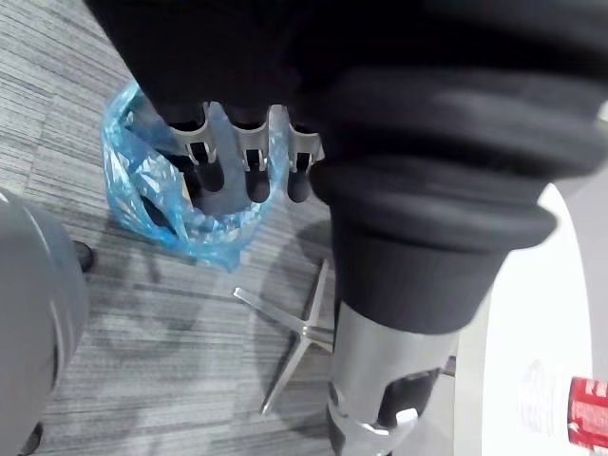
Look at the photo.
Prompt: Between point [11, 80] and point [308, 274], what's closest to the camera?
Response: point [11, 80]

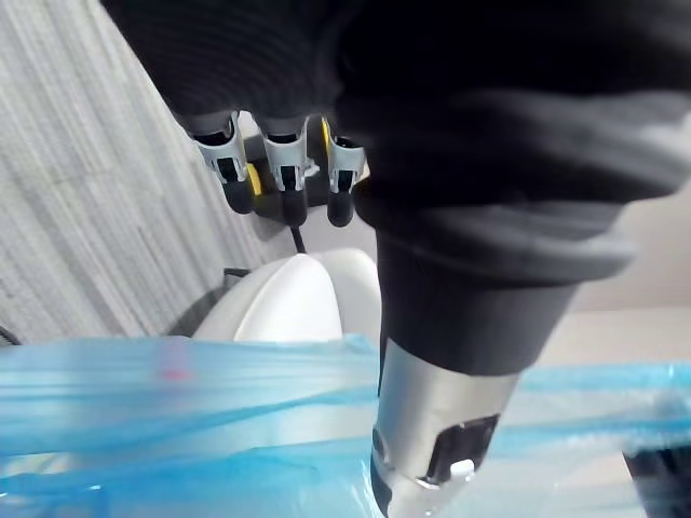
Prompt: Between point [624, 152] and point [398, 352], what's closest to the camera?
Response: point [624, 152]

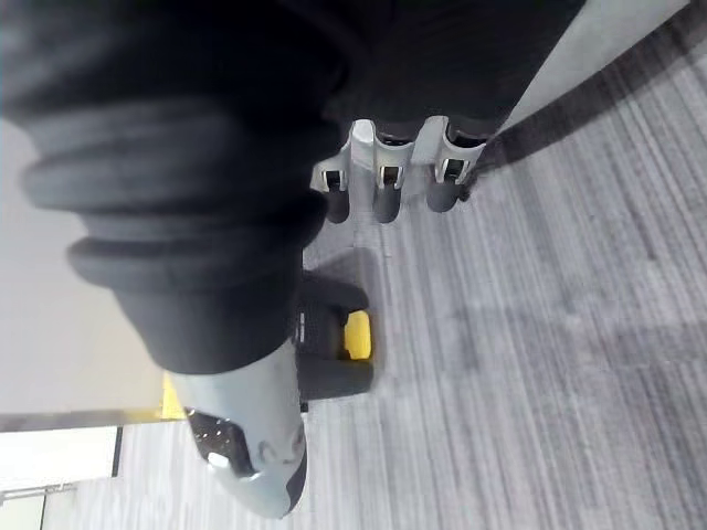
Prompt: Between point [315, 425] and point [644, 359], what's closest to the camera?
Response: point [644, 359]

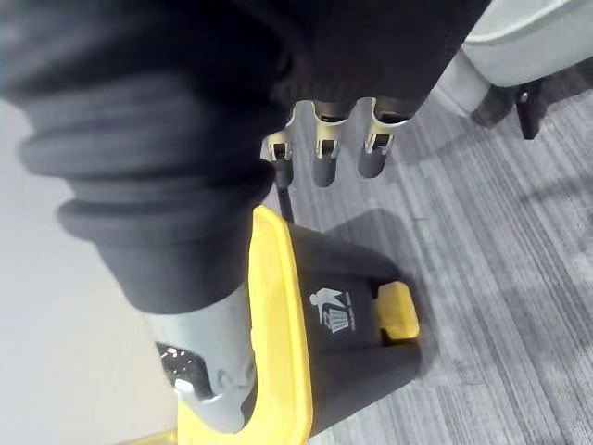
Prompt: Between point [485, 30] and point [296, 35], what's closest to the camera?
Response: point [296, 35]

